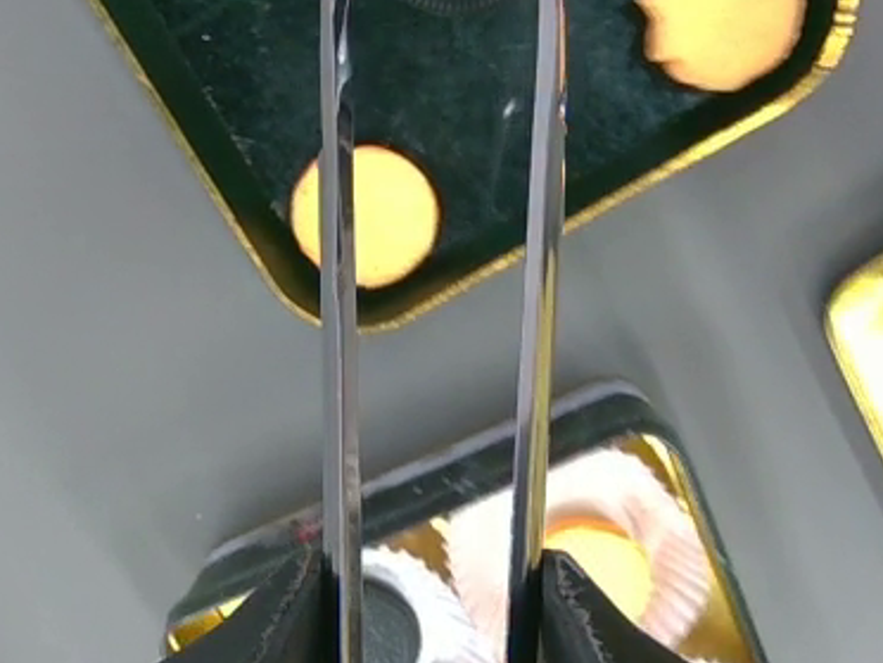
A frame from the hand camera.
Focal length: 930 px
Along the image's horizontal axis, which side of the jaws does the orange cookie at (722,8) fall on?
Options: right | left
right
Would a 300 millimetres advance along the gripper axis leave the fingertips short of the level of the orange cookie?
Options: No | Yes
No
